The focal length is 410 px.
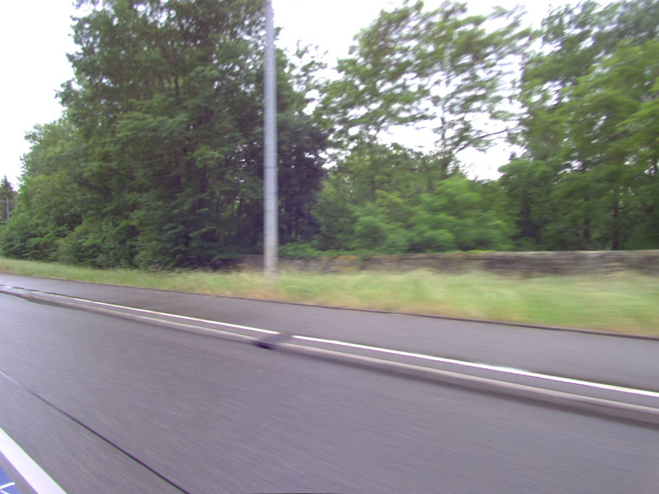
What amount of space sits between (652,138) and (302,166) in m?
14.9

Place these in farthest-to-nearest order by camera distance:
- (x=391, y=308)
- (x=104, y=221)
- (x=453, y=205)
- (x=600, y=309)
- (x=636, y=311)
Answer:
(x=104, y=221) > (x=453, y=205) > (x=391, y=308) > (x=600, y=309) > (x=636, y=311)

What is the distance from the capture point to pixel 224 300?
11.0 m

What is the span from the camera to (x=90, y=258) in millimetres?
26666

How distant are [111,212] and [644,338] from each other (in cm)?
2558

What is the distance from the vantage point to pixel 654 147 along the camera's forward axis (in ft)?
61.2

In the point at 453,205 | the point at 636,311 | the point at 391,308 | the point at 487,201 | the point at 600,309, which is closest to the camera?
the point at 636,311

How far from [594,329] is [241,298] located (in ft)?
25.6

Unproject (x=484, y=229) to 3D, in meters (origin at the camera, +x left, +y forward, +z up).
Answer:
(-5.31, 14.60, 0.60)

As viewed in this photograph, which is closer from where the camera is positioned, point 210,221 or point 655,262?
point 655,262

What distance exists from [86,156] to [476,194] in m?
23.5

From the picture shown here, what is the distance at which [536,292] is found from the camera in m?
7.52

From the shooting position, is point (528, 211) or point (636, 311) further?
point (528, 211)

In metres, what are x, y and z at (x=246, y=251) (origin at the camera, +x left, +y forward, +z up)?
(4.03, 19.58, -0.20)

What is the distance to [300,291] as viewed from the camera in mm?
9971

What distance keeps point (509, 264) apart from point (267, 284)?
6.77m

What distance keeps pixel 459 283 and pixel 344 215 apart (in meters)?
12.5

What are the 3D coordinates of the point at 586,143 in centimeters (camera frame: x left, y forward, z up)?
(-1271, 2142, 499)

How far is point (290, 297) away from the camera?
10.2 m

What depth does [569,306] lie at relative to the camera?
731 centimetres

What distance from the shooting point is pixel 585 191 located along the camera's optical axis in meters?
19.0

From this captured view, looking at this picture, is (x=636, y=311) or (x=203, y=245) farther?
(x=203, y=245)

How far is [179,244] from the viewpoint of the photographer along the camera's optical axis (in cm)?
1759
